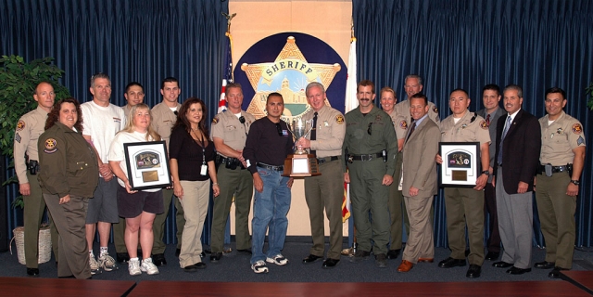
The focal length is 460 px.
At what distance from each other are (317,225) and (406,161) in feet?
3.61

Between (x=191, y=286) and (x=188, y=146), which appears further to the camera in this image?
(x=188, y=146)

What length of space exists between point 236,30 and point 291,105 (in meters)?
1.19

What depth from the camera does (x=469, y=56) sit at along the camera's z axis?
5.68m

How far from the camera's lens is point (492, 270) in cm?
456

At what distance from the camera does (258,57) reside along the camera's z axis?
589 centimetres

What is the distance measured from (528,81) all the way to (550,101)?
4.33 ft

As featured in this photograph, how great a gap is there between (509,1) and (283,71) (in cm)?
288

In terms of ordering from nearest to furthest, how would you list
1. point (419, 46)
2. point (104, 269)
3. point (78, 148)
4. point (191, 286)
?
point (191, 286) → point (78, 148) → point (104, 269) → point (419, 46)

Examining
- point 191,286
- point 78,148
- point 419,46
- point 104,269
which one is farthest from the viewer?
point 419,46

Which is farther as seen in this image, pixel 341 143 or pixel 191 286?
pixel 341 143

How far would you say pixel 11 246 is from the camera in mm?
5320

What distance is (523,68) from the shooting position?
222 inches

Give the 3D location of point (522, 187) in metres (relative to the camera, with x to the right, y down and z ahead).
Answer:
(2.11, 0.36, 4.30)

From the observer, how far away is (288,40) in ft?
19.3

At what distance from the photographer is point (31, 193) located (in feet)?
14.4

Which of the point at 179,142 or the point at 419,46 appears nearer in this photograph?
the point at 179,142

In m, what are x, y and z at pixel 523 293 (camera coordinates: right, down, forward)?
(0.86, 0.55, 1.74)

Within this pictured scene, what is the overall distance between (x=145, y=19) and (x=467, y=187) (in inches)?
168

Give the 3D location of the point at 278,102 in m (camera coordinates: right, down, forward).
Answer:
(-0.17, -0.44, 4.46)

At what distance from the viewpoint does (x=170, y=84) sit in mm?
4887

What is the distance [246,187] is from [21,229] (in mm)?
2384

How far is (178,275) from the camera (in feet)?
14.4
